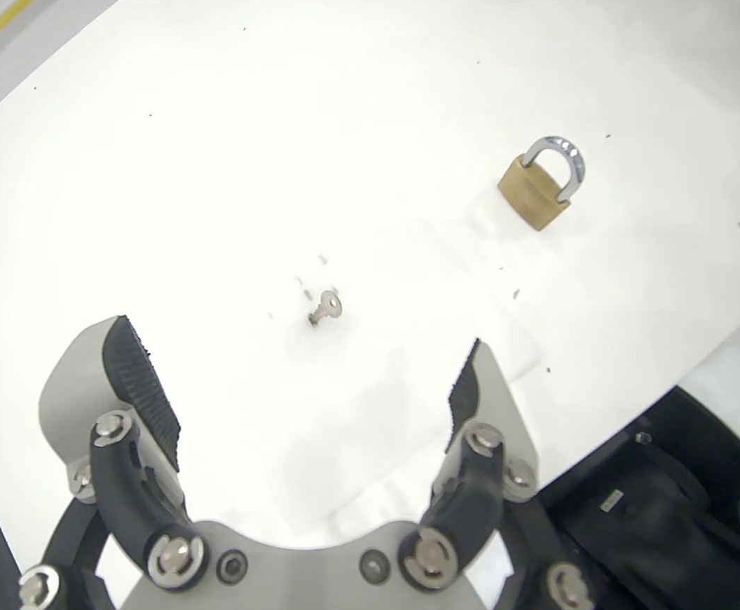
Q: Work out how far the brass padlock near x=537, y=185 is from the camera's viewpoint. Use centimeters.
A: Maybe 23.2 centimeters.
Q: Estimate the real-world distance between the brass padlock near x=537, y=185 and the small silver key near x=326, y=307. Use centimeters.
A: Estimated: 15.7 centimeters.
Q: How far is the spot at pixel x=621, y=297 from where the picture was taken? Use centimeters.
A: It's 24.7 centimeters away.
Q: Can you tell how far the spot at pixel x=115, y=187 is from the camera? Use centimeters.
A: The spot at pixel x=115, y=187 sits about 27.3 centimeters away.
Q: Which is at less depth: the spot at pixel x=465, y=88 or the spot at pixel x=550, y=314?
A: Closer: the spot at pixel x=550, y=314
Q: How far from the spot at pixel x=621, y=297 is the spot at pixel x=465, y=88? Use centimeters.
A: Roughly 19.4 centimeters.
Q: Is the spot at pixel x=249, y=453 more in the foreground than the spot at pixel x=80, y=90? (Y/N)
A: Y
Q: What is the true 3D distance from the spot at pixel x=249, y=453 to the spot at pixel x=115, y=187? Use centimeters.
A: ~26.3 centimeters
